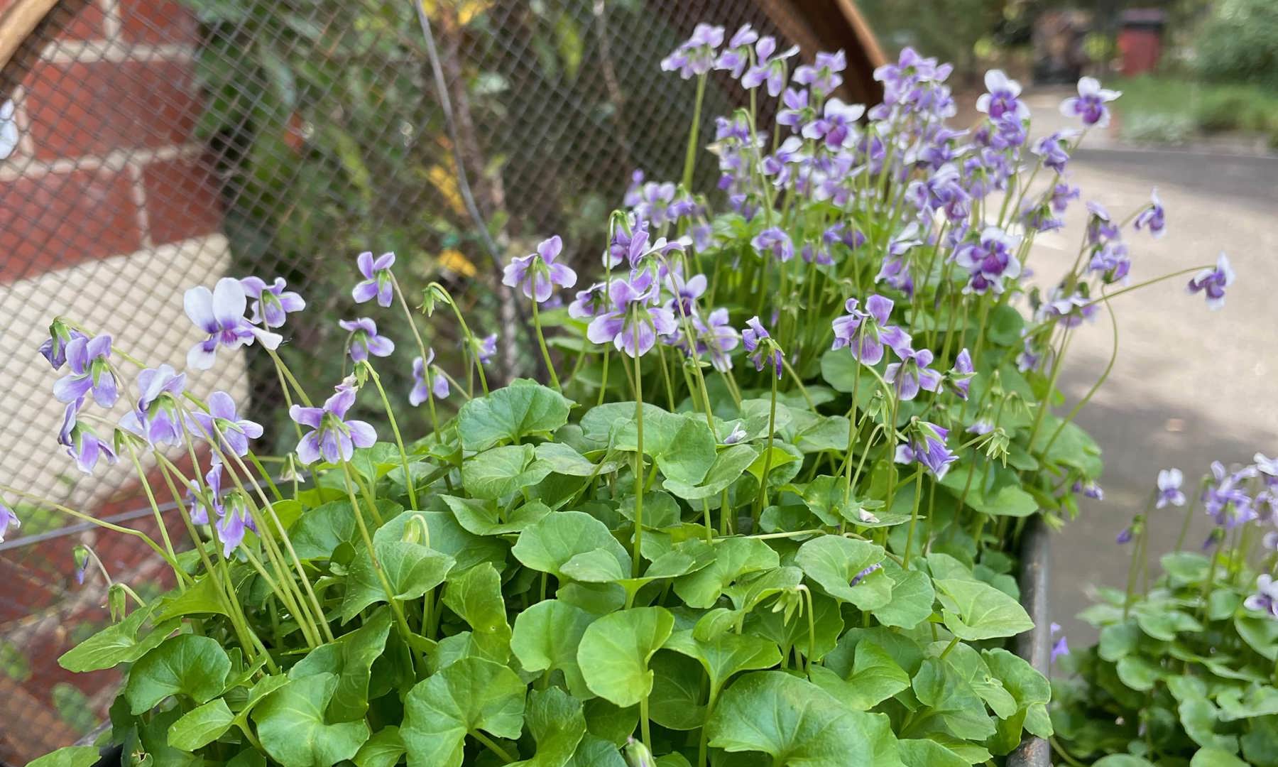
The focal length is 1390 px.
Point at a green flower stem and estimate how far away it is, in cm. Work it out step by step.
Position in the image: (638, 479)
Opposite edges: (638, 359), (645, 712)
Size in the image = sqrt((645 - 638)**2 + (712 - 359)**2) = 353 px
Physical size ~ 8.6 cm
Distance = focal length * physical size / size in the image = 1390 * 8.6 / 353 = 33.9 cm
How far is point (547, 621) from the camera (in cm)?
31.9
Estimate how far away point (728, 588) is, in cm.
33.3
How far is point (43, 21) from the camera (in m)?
0.45
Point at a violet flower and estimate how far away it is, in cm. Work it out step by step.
Position in the image: (221, 322)
Opposite edges: (198, 285), (238, 348)
Size in the image = sqrt((238 - 198)**2 + (348 - 285)**2) = 75 px
Physical size ~ 1.7 cm
Distance = focal length * physical size / size in the image = 1390 * 1.7 / 75 = 31.5 cm
